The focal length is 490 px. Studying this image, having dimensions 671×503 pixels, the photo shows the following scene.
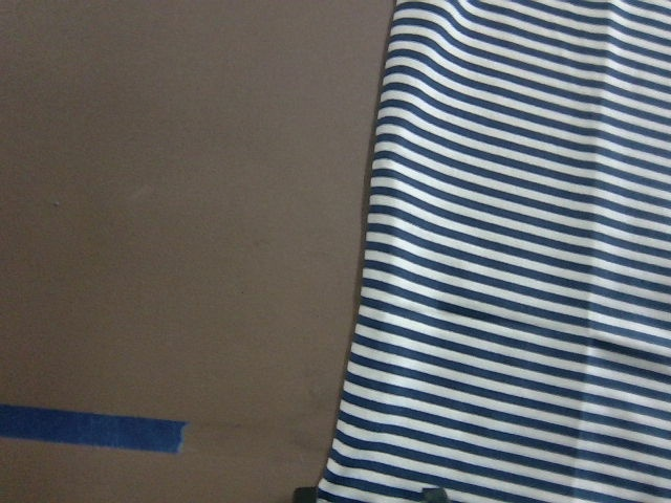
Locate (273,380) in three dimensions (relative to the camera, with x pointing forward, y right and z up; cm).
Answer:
(16.6, -2.1, -4.3)

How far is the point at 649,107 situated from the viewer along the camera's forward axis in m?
0.197

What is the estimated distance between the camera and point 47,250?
0.545 ft

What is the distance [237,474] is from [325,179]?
105 millimetres

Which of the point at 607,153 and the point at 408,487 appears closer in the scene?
the point at 408,487

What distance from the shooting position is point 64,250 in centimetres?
16.7

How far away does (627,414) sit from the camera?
0.174m

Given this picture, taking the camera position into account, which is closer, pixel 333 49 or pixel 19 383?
pixel 19 383

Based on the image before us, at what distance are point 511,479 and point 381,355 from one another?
0.200ft

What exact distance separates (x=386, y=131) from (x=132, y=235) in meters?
0.098

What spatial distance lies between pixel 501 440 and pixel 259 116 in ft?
0.471

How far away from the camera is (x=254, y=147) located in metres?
0.178

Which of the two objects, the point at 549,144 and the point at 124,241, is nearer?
the point at 124,241

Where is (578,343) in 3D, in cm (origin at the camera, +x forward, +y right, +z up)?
(17.6, 8.8, -3.2)

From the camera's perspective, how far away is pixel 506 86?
19.3 cm

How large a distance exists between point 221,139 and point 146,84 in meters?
0.035

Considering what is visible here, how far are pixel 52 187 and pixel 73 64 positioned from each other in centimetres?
4.6

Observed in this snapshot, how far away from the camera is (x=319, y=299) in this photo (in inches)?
6.75

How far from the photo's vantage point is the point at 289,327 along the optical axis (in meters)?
0.169

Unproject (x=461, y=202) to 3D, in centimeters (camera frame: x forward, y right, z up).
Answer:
(18.3, 4.7, 1.9)

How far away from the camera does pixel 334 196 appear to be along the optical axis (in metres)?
0.178
